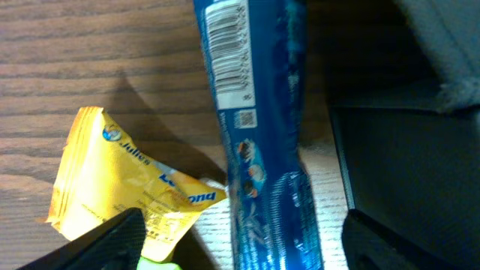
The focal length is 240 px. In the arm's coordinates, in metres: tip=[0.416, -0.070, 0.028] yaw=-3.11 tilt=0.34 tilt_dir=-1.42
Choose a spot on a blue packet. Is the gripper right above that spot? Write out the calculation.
Blue packet: pixel (252, 29)
Going straight down, the gripper lands at: (239, 221)
Offset right in the picture ~ 0.004 m
Offset up in the picture ~ 0.069 m
Picture right, in the arm's axes = (cos(yaw), sin(yaw)) = (cos(-3.11), sin(-3.11)) = (-1.000, -0.032)
Picture up, in the arm's axes = (-sin(yaw), cos(yaw)) = (0.032, -1.000)
Move = offset right * picture right + offset up * picture up = 0.004 * (-1.000, -0.032) + 0.069 * (0.032, -1.000) = (-0.002, -0.069) m
Target = tip + move = (0.416, -0.070) + (-0.002, -0.069) = (0.414, -0.139) m
Length of the move = sqrt((-0.002)**2 + (-0.069)**2) = 0.069 m
Lined up (within 0.02 m)? 0.069 >= 0.02, so no
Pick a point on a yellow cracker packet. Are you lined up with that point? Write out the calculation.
Yellow cracker packet: pixel (112, 180)
Going straight down, the gripper lands at: (239, 221)
Offset right in the picture ~ -0.053 m
Offset up in the picture ~ 0.014 m
Picture right, in the arm's axes = (cos(yaw), sin(yaw)) = (cos(-3.11), sin(-3.11)) = (-1.000, -0.032)
Picture up, in the arm's axes = (-sin(yaw), cos(yaw)) = (0.032, -1.000)
Move = offset right * picture right + offset up * picture up = -0.053 * (-1.000, -0.032) + 0.014 * (0.032, -1.000) = (0.053, -0.012) m
Target = tip + move = (0.416, -0.070) + (0.053, -0.012) = (0.469, -0.082) m
Length of the move = sqrt(0.053**2 + (-0.012)**2) = 0.054 m
Lined up (within 0.02 m)? 0.054 >= 0.02, so no
